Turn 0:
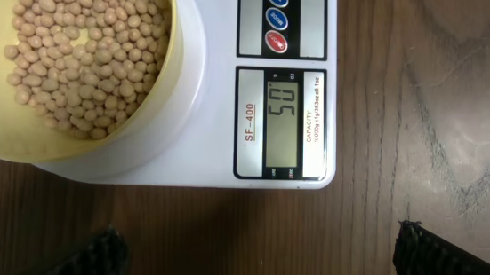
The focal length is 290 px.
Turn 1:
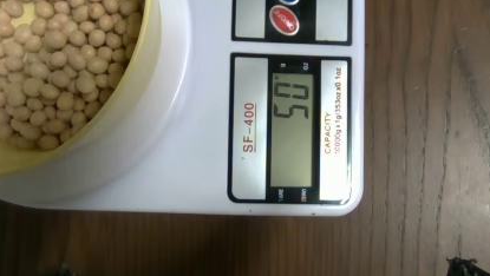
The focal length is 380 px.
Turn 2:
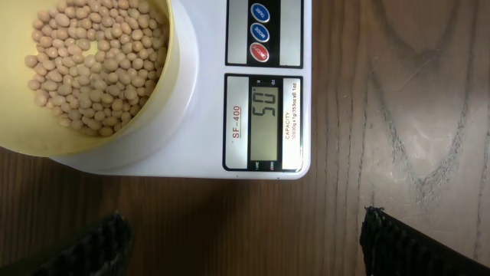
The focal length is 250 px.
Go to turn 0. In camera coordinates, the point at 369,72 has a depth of 19 cm.
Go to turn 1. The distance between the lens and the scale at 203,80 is 18 cm.
